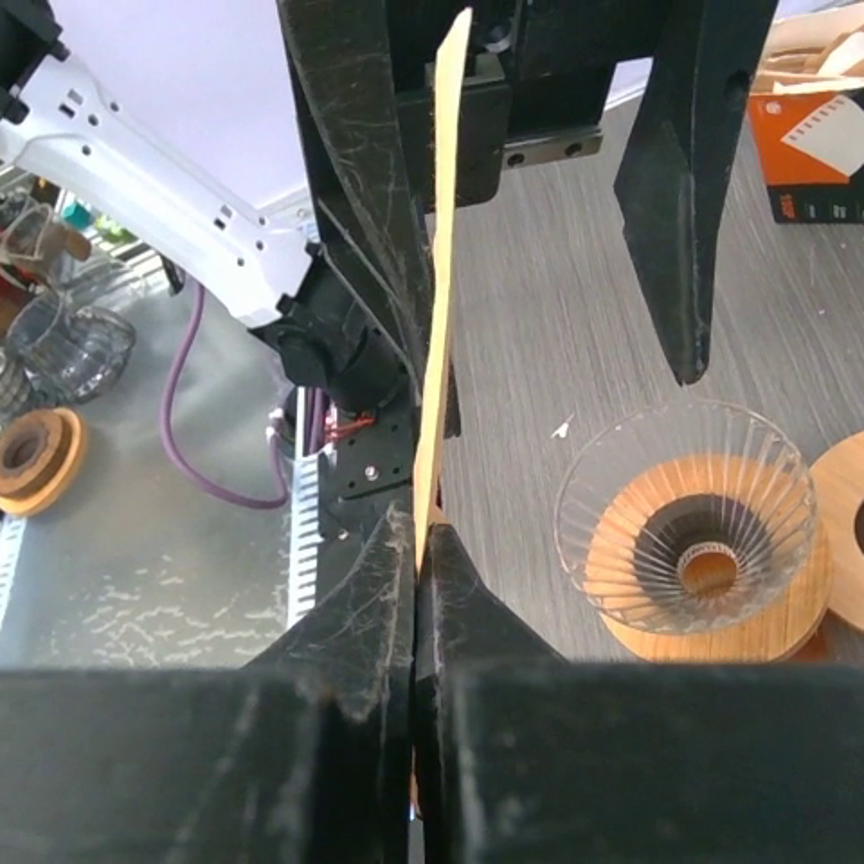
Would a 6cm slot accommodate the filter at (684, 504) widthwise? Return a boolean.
false

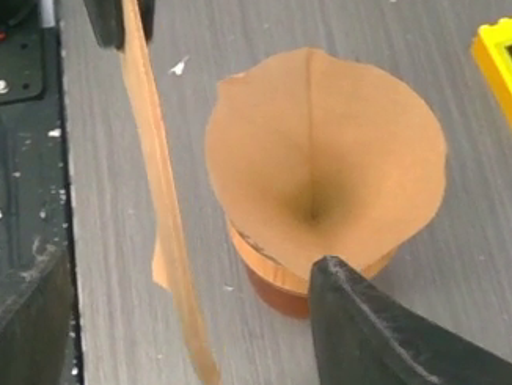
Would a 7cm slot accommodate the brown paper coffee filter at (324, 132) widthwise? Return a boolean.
false

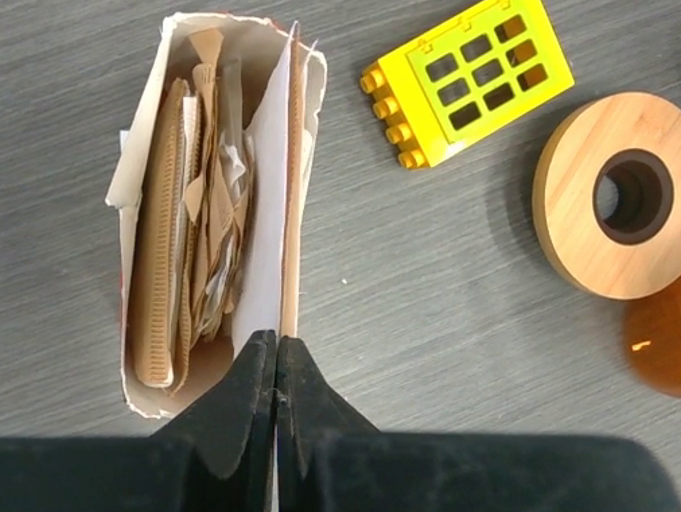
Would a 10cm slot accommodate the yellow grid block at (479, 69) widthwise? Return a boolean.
true

